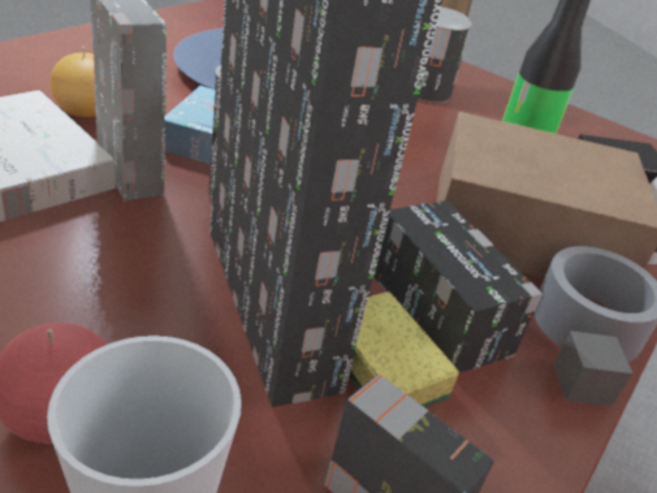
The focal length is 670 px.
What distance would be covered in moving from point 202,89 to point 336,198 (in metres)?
0.435

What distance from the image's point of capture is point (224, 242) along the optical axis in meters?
0.552

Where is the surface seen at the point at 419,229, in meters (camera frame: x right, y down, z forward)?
(0.073, -0.014, 0.538)

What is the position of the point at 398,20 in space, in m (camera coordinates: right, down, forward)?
(0.033, -0.106, 0.311)

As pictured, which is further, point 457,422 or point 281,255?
point 457,422

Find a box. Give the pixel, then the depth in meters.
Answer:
[312,132], 0.338 meters

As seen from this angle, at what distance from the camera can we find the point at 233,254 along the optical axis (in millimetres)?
525

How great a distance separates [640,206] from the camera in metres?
0.597

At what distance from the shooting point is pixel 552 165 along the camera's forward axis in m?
0.633

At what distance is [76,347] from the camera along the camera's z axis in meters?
0.394

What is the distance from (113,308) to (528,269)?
0.367 metres

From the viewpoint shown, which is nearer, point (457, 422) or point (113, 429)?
point (113, 429)

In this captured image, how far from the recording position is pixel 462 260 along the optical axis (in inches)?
20.20

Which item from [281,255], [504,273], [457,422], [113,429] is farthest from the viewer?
[504,273]

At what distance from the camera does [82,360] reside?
1.076 ft

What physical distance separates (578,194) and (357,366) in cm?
26.8

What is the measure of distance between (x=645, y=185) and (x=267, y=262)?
1.301 feet

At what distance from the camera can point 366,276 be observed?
412mm
